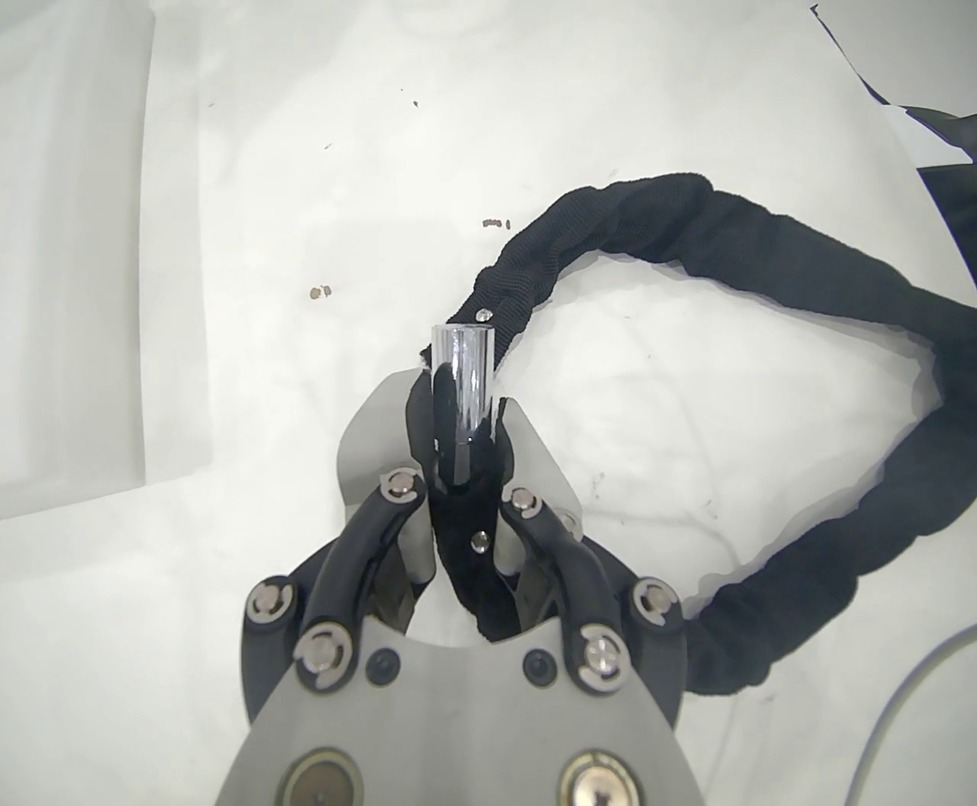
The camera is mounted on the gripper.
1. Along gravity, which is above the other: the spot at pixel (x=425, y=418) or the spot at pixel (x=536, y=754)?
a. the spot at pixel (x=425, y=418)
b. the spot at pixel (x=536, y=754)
b
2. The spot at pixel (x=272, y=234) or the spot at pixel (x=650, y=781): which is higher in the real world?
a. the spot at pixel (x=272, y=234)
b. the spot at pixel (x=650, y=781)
b
